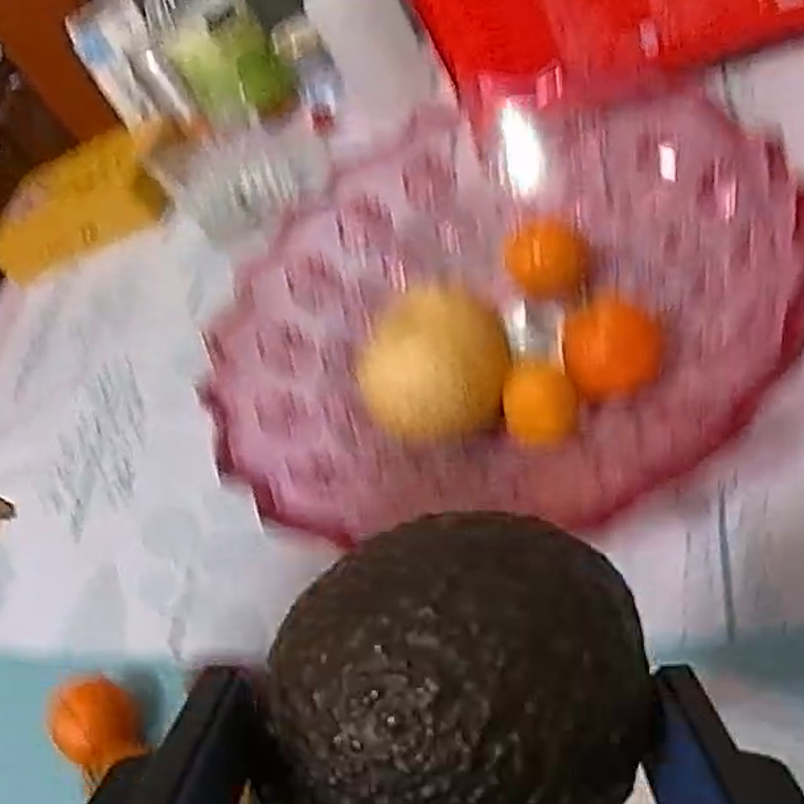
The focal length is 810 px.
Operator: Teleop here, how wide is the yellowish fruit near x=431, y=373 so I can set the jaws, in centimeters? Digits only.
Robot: 6.3
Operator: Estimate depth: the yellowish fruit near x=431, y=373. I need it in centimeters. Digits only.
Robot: 32.3
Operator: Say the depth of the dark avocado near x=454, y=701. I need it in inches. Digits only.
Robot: 3.8
